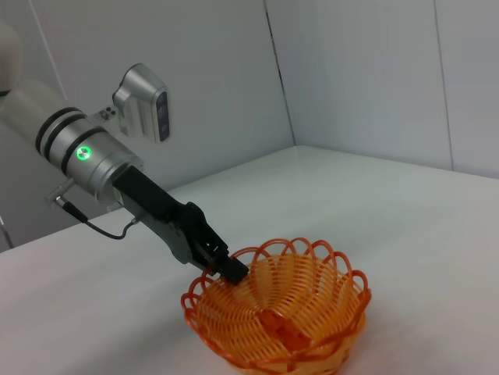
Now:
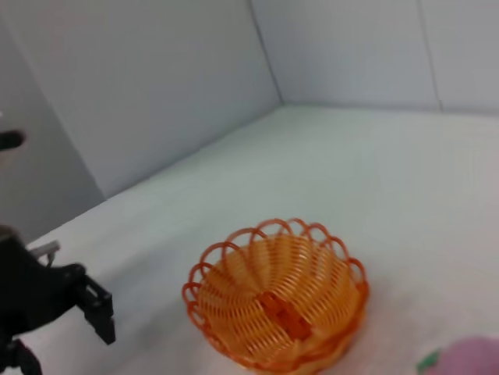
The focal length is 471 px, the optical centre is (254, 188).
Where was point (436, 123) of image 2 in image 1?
[447, 178]
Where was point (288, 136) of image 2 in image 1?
[298, 172]
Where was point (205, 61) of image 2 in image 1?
[228, 90]
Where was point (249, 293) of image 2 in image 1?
[248, 310]
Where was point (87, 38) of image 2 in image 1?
[121, 50]
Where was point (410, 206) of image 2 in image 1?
[417, 249]
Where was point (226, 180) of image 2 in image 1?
[233, 204]
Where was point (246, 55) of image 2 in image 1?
[269, 91]
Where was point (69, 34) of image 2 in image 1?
[104, 44]
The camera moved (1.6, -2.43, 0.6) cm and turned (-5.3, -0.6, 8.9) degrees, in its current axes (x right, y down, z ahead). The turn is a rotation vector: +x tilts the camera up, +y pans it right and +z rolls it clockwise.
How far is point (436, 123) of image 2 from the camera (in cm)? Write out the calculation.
In image 1: (447, 178)
Lens distortion: small
Corrected for the turn = (447, 178) rotated by (5.3, 0.6, -8.9) degrees = (447, 104)
Parallax in y = 104 - 123 = -19 px
Pixels from centre = 104 - 188 = -84 px
Depth = (focal length * move down - pixels from centre * move ahead) / parallax = (471 * (-2.43) - (-84) * 0.6) / (-19) = (-1144.53 - (-50.4)) / (-19) = -1094.13 / (-19) = 57.6 cm
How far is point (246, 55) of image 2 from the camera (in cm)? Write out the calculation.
In image 1: (269, 91)
Lens distortion: small
Corrected for the turn = (269, 91) rotated by (5.3, 0.6, -8.9) degrees = (255, 43)
Parallax in y = 43 - 55 = -12 px
Pixels from centre = 43 - 188 = -145 px
Depth = (focal length * move down - pixels from centre * move ahead) / parallax = (471 * (-2.43) - (-145) * 0.6) / (-12) = (-1144.53 - (-87)) / (-12) = -1057.53 / (-12) = 88.1 cm
